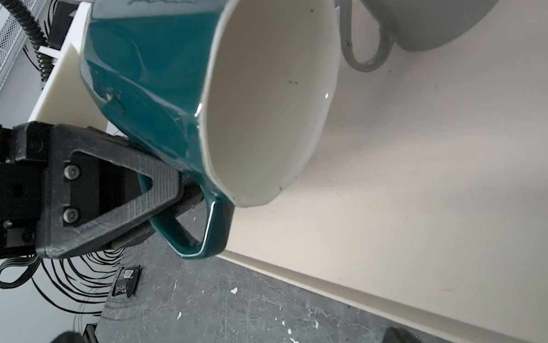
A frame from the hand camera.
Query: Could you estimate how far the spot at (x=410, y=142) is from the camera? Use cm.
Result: 23.2 centimetres.
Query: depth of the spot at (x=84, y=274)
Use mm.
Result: 681 millimetres.
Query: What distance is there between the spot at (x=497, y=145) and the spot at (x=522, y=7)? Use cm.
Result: 8.7 centimetres.
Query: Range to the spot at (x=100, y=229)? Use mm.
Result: 146 millimetres.
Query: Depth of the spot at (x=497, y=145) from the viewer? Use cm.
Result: 19.0 centimetres.
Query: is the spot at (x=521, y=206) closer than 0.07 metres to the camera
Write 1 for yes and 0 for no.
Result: 0
